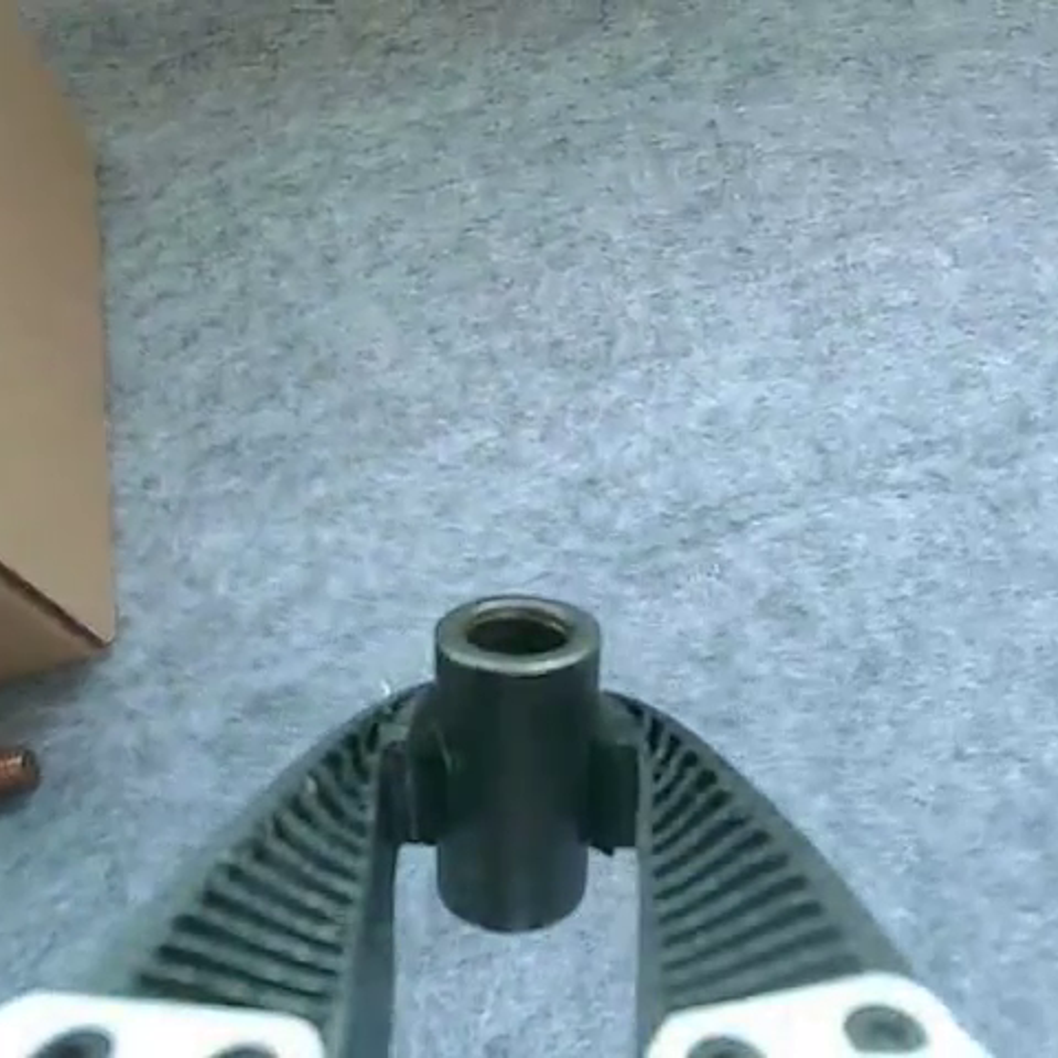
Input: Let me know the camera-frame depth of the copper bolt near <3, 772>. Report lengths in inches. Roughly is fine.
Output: 8in.
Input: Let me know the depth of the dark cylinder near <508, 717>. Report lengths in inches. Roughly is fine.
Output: 4in.
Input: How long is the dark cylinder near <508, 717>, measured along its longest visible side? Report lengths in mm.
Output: 38mm.
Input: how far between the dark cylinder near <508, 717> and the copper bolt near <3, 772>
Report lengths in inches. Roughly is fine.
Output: 6in.
